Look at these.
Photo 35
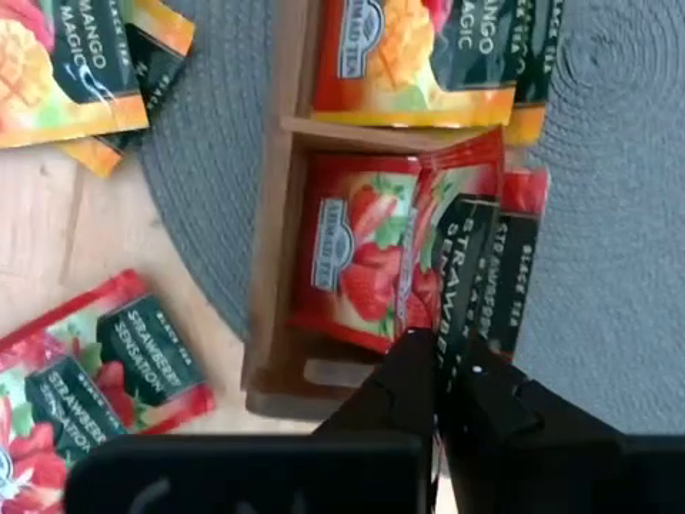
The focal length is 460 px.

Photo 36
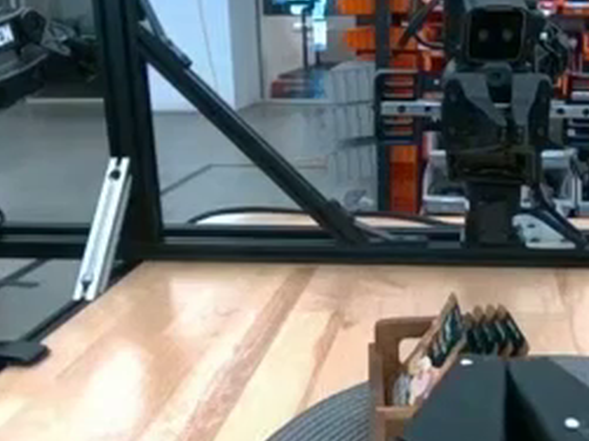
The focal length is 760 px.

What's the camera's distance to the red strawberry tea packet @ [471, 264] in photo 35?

approx. 8.8 centimetres

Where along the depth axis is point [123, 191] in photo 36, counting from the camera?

approx. 77.8 centimetres

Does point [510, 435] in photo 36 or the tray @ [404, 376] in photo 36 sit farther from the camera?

the tray @ [404, 376] in photo 36

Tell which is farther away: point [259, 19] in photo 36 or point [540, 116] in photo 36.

point [259, 19] in photo 36

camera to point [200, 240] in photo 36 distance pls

approx. 81.9 centimetres

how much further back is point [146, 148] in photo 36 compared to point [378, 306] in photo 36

approx. 14.4 centimetres

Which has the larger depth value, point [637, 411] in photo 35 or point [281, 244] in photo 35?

point [637, 411] in photo 35

